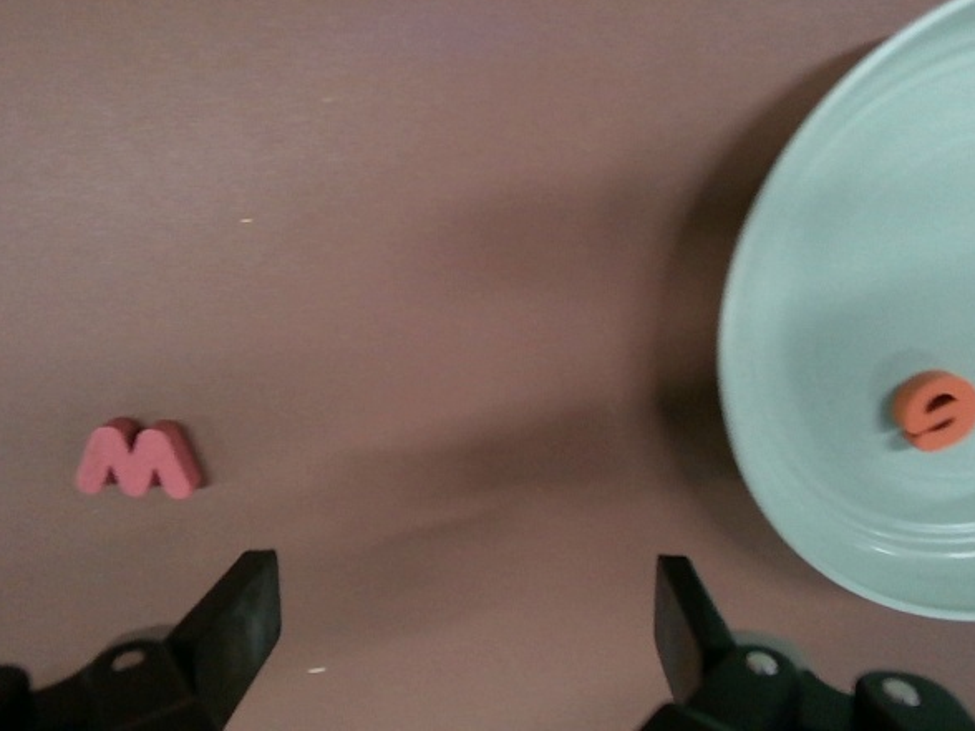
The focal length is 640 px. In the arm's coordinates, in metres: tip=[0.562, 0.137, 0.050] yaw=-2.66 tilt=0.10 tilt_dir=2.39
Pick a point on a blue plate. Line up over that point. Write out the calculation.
Blue plate: at (887, 259)
Spot straight below the gripper: (475, 476)
Error right in the picture ≈ 0.131 m
Error up in the picture ≈ 0.074 m
Picture right, in the arm's axes = (cos(yaw), sin(yaw)) = (cos(-2.66), sin(-2.66)) = (-0.886, -0.463)
Picture up, in the arm's axes = (-sin(yaw), cos(yaw)) = (0.463, -0.886)
Move = error right × picture right + error up × picture up = 0.131 × (-0.886, -0.463) + 0.074 × (0.463, -0.886) = (-0.082, -0.126) m
Target = tip + move = (0.562, 0.137) + (-0.082, -0.126) = (0.480, 0.011) m
Distance to move = √((-0.082)² + (-0.126)²) = 0.150 m
Lined up before the move (within 0.02 m)? 0.150 ≥ 0.02, so no
